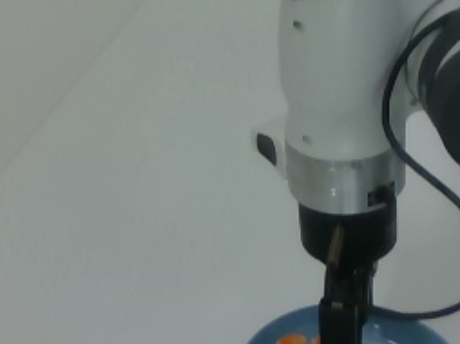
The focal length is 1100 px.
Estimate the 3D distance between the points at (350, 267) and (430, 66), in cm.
17.9
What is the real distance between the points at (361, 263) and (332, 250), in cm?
2.4
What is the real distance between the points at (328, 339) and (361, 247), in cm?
7.4
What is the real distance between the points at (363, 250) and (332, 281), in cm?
3.7
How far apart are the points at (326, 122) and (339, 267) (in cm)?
13.0
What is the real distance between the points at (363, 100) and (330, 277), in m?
0.162
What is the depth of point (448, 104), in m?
0.687
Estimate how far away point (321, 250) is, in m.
0.827
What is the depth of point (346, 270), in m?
0.827
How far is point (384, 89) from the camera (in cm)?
73.9
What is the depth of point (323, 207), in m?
0.793
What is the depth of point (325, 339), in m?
0.827
